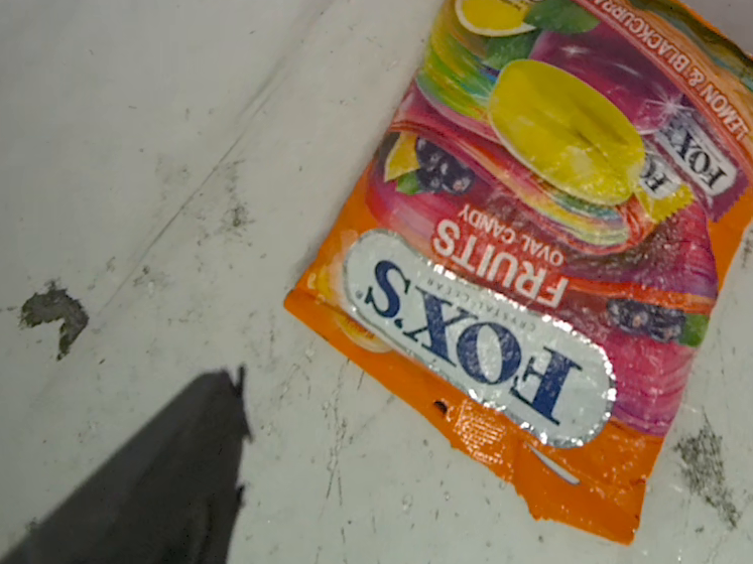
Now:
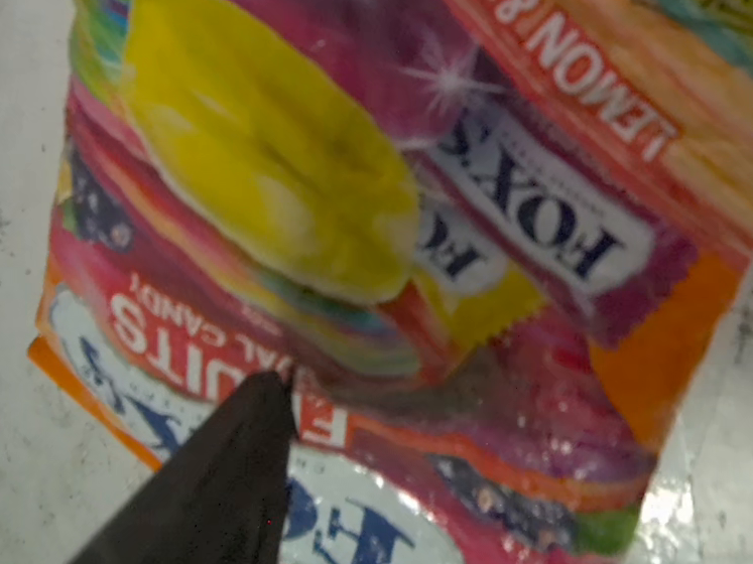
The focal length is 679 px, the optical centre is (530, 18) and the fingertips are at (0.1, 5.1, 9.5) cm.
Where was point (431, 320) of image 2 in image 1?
[640, 212]
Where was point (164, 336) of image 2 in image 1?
[472, 241]
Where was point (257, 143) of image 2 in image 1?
[571, 131]
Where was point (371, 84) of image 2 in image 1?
[632, 106]
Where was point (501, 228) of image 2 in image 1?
[680, 165]
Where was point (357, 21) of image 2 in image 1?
[629, 82]
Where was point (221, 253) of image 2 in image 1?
[534, 187]
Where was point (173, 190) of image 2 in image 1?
[513, 155]
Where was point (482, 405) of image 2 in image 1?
[648, 261]
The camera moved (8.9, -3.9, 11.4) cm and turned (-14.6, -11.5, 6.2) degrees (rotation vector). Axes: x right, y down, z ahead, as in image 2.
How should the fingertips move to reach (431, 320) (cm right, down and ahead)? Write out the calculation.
Match in image 1: (640, 212)
Lens distortion: small
With the camera's turn undone = (640, 212) rotated by (14.6, 11.5, -6.2) degrees = (792, 19)
Disparity in x = 792 − 431 = 361 px
Pixels from centre = 792 − 530 = 262 px
Depth = (focal length × move right − pixels from centre × move ahead) ÷ disparity = (679 × 8.9 − 262 × 11.4) ÷ 361 = (6043.1 − 2986.8) ÷ 361 = 3056.3 ÷ 361 = 8.5 cm
Right of the camera ≈ -1.2 cm
Down from the camera ≈ 3.5 cm
From the fingertips = (right, down, depth) − fingertips = (-1.2, 3.5, 8.5) − (0.1, 5.1, 9.5) = (-1.3, -1.6, -1.0) cm
Between the fingers? no
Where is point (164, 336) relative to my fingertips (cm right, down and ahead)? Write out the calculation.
Match in image 1: (472, 241)
Lens distortion: small
With the camera's turn undone = (472, 241) rotated by (14.6, 11.5, -6.2) degrees = (623, 58)
Disparity in x = 623 − 164 = 459 px
Pixels from centre = 623 − 530 = 93 px
Depth = (focal length × move right − pixels from centre × move ahead) ÷ disparity = (679 × 8.9 − 93 × 11.4) ÷ 459 = (6043.1 − 1060.2) ÷ 459 = 4982.9 ÷ 459 = 10.9 cm
Right of the camera ≈ -5.9 cm
Down from the camera ≈ 4.7 cm
From the fingertips = (right, down, depth) − fingertips = (-5.9, 4.7, 10.9) − (0.1, 5.1, 9.5) = (-6.0, -0.4, 1.4) cm
Between the fingers? no
